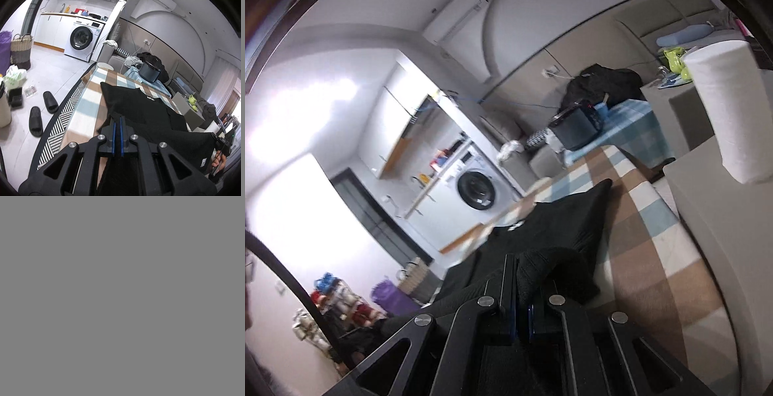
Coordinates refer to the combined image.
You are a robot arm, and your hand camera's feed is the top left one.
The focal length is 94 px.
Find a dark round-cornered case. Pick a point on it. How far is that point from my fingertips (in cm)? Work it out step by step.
Where the fingertips would meet: at (117, 119), depth ≈ 13.1 cm
Dark round-cornered case: at (148, 72), depth ≈ 122.2 cm
Forward = object depth - fingertip depth = 122.2 - 13.1 = 109.1 cm
Right of the fingertips ≈ 44.0 cm
Down from the fingertips ≈ -33.6 cm
Distance = √(forward² + right² + down²) = √(109.1² + 44.0² + (-33.6)²) = 122.3 cm
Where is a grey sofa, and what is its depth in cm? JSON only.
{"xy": [114, 57], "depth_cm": 172.9}
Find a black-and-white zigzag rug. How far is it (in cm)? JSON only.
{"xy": [63, 117], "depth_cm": 74.9}
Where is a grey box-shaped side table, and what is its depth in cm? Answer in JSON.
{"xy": [188, 111], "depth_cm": 78.6}
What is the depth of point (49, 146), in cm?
47.6
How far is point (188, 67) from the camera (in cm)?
229.4
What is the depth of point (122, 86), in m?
0.536
